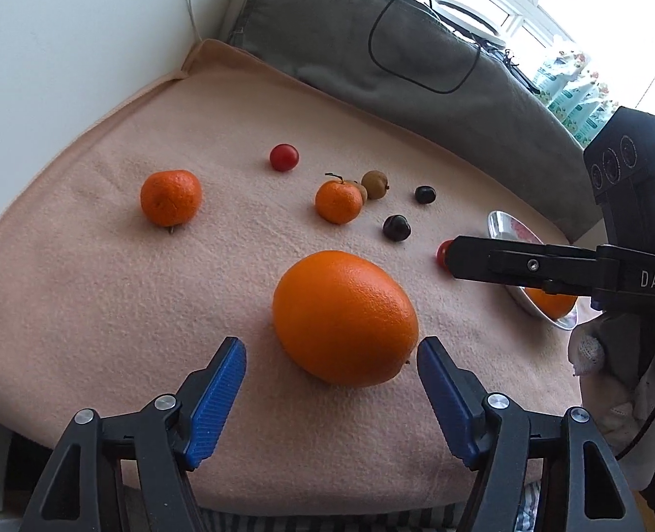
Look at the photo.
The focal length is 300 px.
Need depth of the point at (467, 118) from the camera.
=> 38.4 centimetres.
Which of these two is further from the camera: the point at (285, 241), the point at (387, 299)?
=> The point at (285, 241).
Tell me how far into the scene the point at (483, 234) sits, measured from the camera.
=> 35.4 centimetres.
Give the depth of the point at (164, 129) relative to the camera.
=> 22.8 centimetres.
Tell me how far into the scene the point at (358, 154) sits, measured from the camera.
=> 33.6 centimetres.
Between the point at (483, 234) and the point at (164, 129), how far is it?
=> 38.2 centimetres.
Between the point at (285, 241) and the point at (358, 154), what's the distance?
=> 18.3 centimetres.
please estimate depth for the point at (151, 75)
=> 24.1 centimetres.
